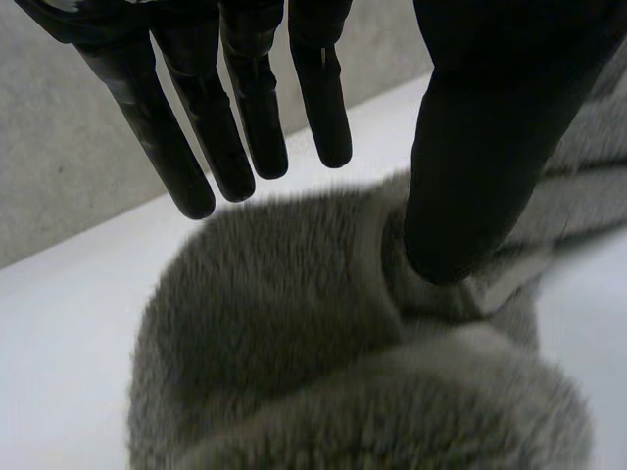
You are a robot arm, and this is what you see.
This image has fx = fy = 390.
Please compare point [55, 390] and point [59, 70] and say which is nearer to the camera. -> point [55, 390]
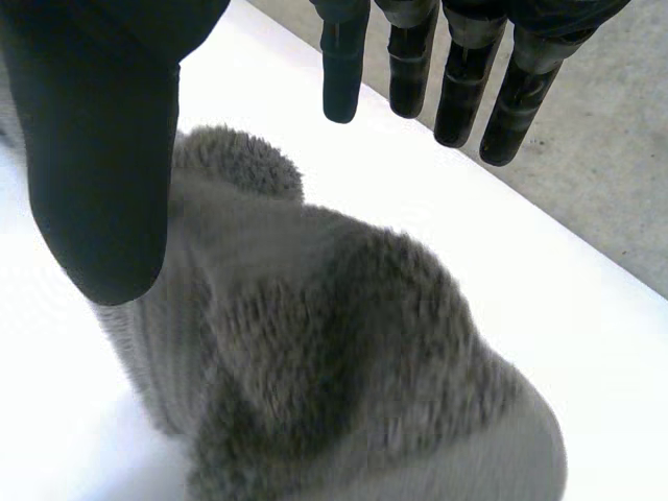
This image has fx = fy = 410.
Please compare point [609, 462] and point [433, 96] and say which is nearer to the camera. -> point [609, 462]
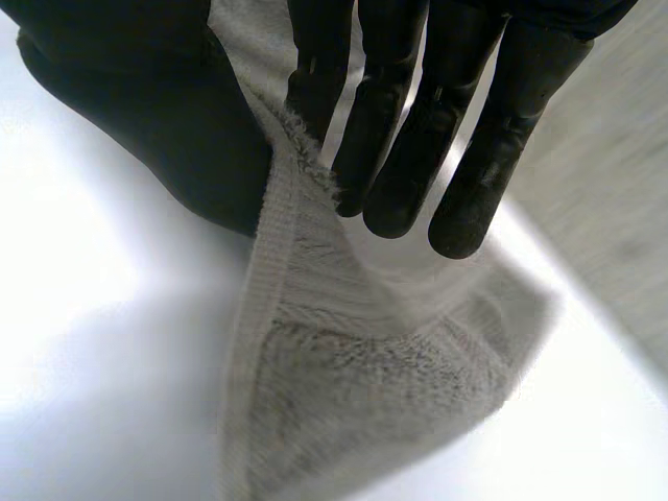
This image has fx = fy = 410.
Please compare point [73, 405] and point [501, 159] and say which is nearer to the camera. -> point [501, 159]
